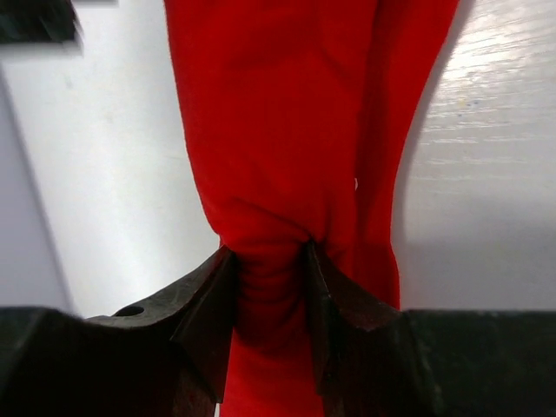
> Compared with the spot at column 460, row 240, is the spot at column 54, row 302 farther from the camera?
yes
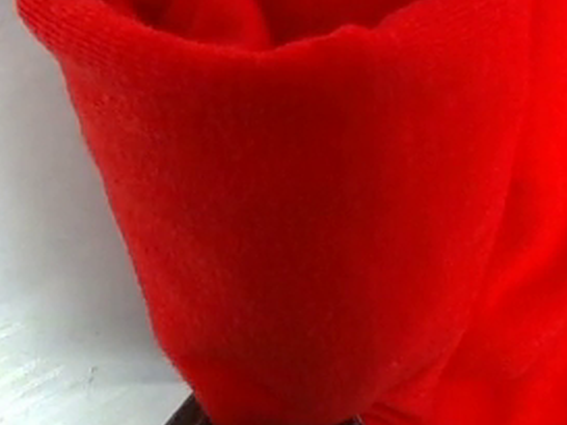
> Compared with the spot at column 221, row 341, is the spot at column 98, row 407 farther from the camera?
yes
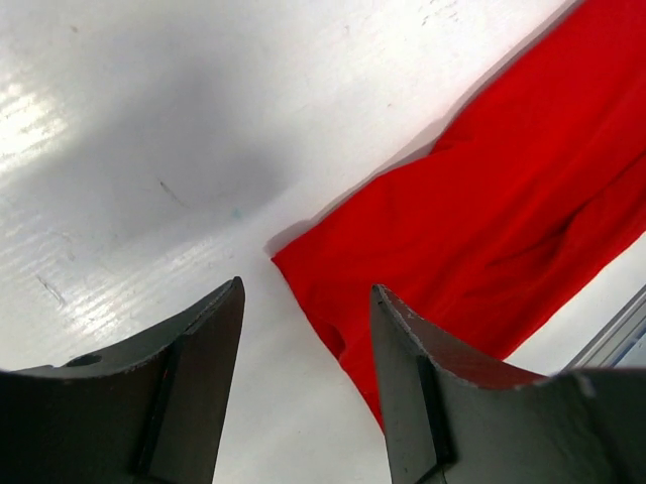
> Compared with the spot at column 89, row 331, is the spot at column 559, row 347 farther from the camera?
yes
